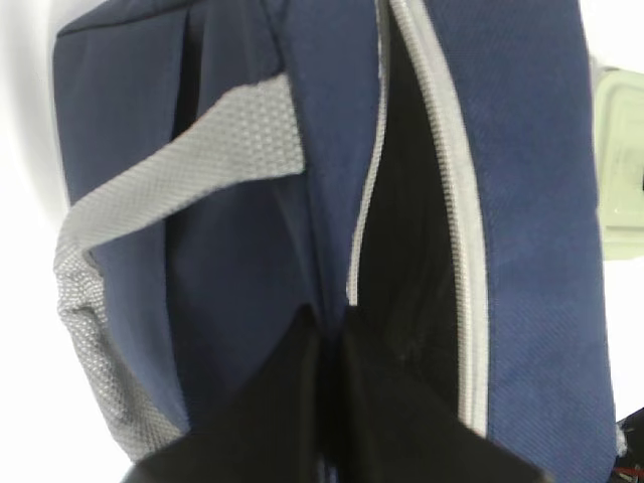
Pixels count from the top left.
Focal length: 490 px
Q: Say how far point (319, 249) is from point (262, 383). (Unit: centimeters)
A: 2.8 cm
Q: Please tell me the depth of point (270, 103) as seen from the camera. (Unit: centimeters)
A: 9.1 cm
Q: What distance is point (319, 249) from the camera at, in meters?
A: 0.097 m
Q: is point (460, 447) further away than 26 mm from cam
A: Yes
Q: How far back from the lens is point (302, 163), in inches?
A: 3.7 in
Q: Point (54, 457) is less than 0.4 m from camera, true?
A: Yes
